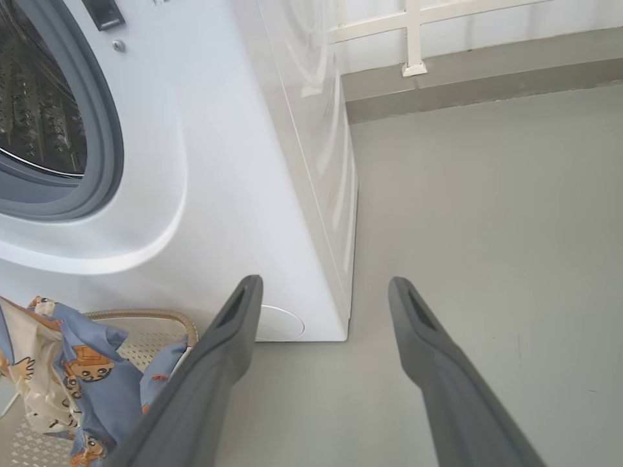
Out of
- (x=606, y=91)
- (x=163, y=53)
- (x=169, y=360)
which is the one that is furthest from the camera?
(x=606, y=91)

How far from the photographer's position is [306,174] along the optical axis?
11.93 inches

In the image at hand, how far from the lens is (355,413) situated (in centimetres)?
40.3

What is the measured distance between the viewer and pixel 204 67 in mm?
209

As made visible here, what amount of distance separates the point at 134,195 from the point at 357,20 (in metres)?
0.87

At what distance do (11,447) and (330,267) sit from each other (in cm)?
47.5

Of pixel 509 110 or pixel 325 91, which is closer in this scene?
pixel 325 91

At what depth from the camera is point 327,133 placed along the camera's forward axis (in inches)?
16.05

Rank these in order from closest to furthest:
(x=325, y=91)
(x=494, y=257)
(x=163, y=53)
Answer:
(x=163, y=53) < (x=325, y=91) < (x=494, y=257)

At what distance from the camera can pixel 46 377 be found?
1.034 ft

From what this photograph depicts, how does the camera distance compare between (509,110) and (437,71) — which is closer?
(509,110)

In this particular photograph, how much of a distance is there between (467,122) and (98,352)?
2.959 ft

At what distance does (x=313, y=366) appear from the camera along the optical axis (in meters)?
0.46

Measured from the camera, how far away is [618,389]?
0.34m

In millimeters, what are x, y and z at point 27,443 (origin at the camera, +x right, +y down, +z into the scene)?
(-384, 284, 409)

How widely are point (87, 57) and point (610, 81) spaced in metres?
1.09

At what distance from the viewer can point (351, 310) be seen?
51.2cm

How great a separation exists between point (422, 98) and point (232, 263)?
77.7 centimetres

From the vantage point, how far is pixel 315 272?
0.35 metres

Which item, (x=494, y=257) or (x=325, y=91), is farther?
(x=494, y=257)

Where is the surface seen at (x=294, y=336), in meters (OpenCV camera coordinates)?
(-0.024, 0.152, 0.468)

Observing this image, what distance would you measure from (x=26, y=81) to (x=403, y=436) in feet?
2.73

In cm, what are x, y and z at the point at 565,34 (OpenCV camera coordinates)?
(75.5, -59.2, 89.5)
